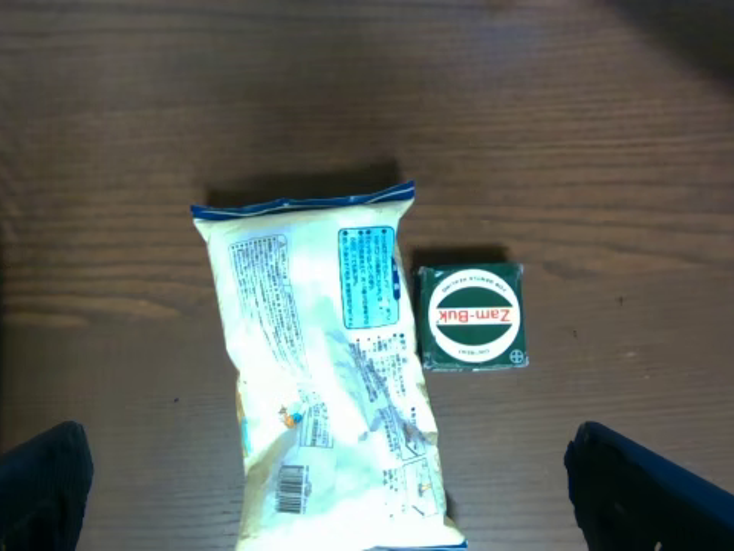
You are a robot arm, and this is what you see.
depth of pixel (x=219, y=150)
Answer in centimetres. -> About 32.6 centimetres
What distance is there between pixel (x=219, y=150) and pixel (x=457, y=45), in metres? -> About 0.179 metres
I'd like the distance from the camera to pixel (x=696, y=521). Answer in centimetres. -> About 6.6 centimetres
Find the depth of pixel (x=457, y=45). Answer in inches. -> About 13.7 inches
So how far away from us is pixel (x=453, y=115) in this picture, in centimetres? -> About 34.2 centimetres
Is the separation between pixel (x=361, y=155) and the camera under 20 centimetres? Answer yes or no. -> No
